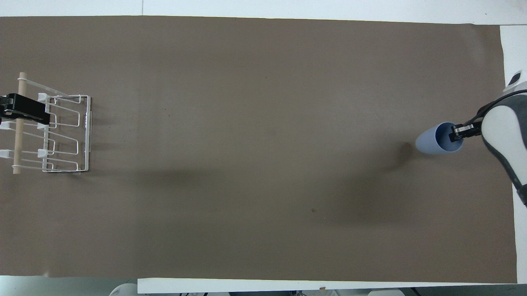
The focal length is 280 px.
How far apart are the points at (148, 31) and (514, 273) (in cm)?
131.5
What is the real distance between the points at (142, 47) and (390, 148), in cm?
82.6
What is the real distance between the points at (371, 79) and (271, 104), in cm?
32.0
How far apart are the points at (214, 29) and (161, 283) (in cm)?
78.6
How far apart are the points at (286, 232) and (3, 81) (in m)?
0.995
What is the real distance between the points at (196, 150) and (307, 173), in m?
0.344
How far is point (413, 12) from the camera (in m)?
0.892
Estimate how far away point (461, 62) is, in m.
0.881
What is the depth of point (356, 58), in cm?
88.1
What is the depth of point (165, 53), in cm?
87.9
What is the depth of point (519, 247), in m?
0.825
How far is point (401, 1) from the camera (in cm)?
89.7
